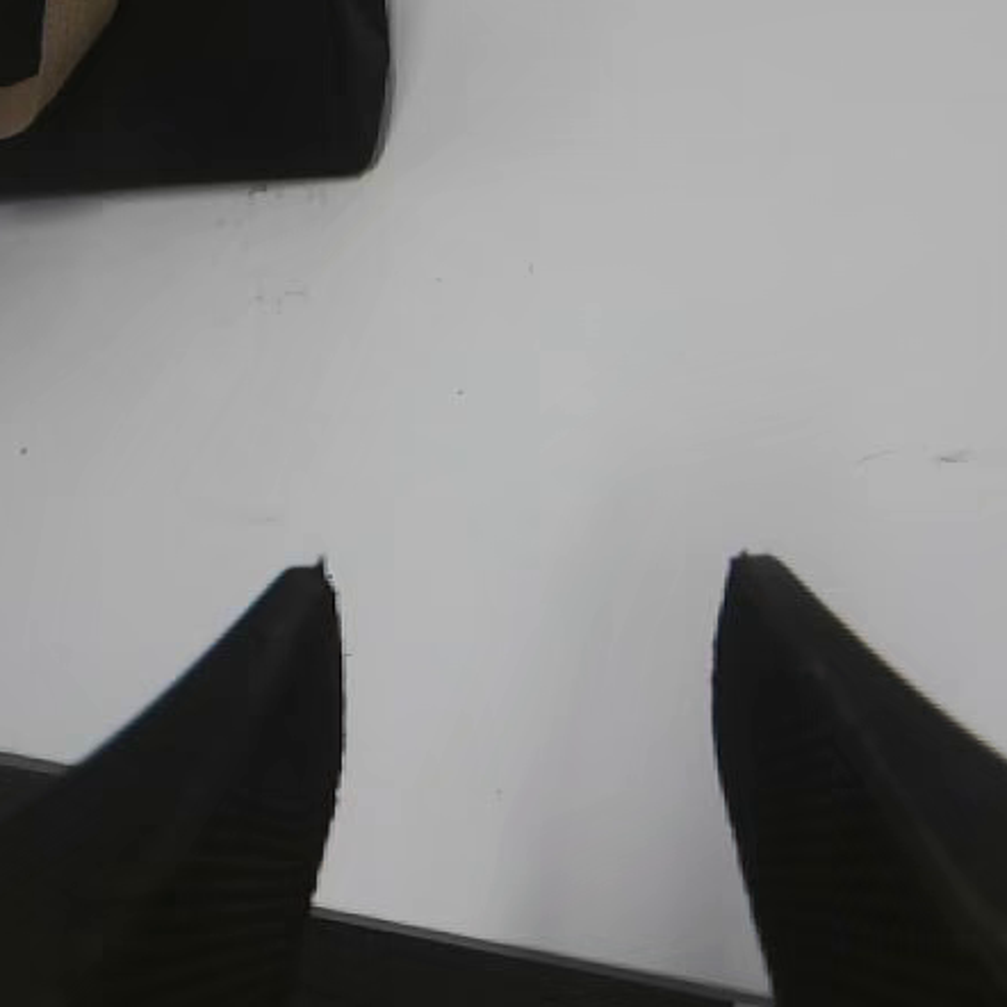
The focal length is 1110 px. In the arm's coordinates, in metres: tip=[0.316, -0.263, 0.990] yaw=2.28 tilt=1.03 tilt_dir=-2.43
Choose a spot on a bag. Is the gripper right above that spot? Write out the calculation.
Bag: at (1, 51)
Going straight down, the gripper lands at: (526, 976)
Gap right in the picture: about -0.183 m
Gap up in the picture: about 0.292 m
Picture right, in the arm's axes = (cos(yaw), sin(yaw)) = (cos(2.28), sin(2.28)) = (-0.651, 0.759)
Picture up, in the arm's axes = (-sin(yaw), cos(yaw)) = (-0.759, -0.651)
Move = gap right * picture right + gap up * picture up = -0.183 * (-0.651, 0.759) + 0.292 * (-0.759, -0.651) = (-0.102, -0.329) m
Goal = tip + move = (0.316, -0.263) + (-0.102, -0.329) = (0.214, -0.592) m
Length of the move = sqrt((-0.102)^2 + (-0.329)^2) = 0.344 m
Lined up (within 0.02 m)? 0.344 >= 0.02, so no
